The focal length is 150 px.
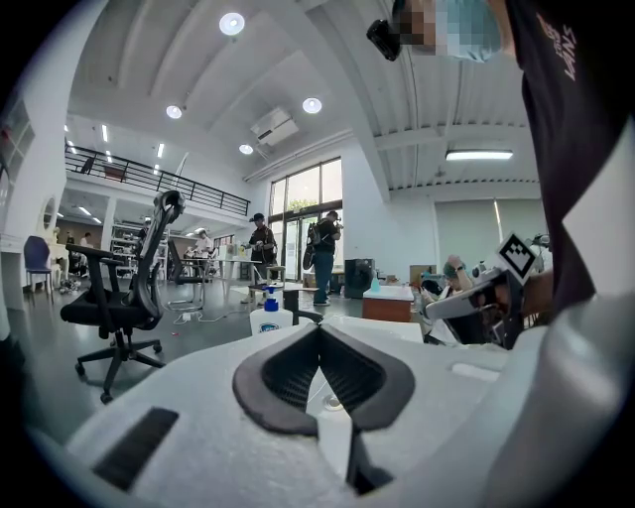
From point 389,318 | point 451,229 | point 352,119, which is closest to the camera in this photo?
point 389,318

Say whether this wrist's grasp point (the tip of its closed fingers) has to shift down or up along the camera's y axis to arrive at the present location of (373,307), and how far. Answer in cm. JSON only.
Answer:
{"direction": "down", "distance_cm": 42.8}

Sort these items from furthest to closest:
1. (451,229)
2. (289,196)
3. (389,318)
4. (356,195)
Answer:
(289,196)
(356,195)
(451,229)
(389,318)

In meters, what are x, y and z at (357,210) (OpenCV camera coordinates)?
(1.139, -1.125, 4.097)

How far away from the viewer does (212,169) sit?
494.0 cm

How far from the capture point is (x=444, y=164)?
2.108 metres

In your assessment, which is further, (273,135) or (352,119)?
(273,135)

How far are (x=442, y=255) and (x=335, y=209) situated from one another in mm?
3251

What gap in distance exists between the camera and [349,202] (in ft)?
13.895

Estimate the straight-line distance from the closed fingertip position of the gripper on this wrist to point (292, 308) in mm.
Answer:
296

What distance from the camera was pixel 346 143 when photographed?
14.559 ft

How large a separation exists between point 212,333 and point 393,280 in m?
3.374

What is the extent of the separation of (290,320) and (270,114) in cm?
561.6

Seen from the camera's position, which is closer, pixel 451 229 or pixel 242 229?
pixel 451 229

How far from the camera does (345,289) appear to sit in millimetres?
3452

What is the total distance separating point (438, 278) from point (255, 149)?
24.100 ft

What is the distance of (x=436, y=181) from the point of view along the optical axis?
9.301ft

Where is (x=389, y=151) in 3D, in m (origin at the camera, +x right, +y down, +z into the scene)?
(1.259, -1.739, 2.197)

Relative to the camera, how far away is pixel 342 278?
145.25 inches

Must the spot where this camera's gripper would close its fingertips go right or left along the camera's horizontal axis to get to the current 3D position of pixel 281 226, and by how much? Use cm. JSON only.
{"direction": "left", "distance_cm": 146.2}

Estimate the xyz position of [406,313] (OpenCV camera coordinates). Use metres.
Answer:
(0.713, 0.504, 1.050)

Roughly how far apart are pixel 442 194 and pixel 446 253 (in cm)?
145.5

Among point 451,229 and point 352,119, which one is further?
point 451,229

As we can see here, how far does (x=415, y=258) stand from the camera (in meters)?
3.280

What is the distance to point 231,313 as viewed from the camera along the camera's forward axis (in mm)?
1854

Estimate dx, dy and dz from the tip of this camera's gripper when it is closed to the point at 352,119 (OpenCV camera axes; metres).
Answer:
(0.405, -1.593, 1.295)

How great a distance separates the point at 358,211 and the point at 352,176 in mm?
1198
